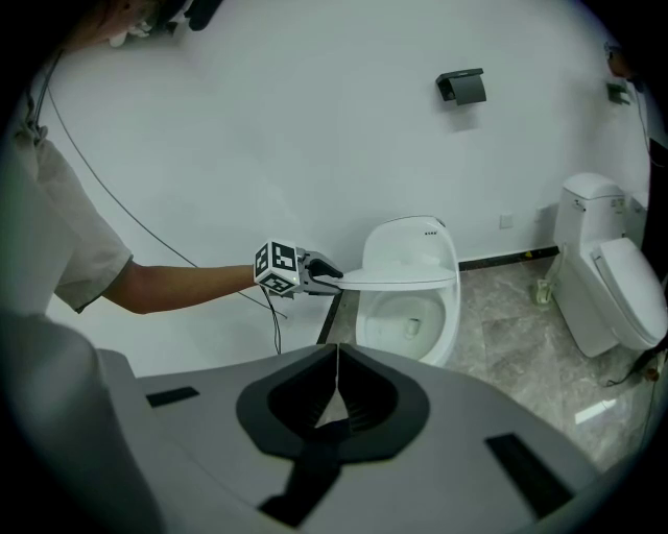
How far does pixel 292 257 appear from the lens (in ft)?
0.956

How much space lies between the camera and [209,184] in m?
0.576

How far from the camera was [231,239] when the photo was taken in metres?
0.665

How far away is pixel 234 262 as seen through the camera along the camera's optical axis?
669mm

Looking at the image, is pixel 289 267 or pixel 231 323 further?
pixel 231 323

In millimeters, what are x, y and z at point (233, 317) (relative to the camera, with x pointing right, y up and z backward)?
(-467, -222, -625)

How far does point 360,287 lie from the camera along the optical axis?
34.4 cm

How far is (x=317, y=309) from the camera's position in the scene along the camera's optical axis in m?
1.121

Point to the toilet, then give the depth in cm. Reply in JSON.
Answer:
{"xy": [409, 317], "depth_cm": 67.1}

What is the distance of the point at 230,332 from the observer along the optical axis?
0.600 m

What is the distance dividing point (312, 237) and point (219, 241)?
2.131ft

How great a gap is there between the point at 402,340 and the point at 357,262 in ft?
2.270

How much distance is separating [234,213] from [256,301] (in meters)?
0.460

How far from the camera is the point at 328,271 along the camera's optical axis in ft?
1.281

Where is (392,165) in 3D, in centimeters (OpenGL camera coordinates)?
(27.4, 50.0, -65.9)

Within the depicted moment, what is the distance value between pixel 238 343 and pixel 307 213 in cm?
85.8

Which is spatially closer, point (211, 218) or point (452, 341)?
point (452, 341)

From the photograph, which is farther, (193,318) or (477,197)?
(477,197)
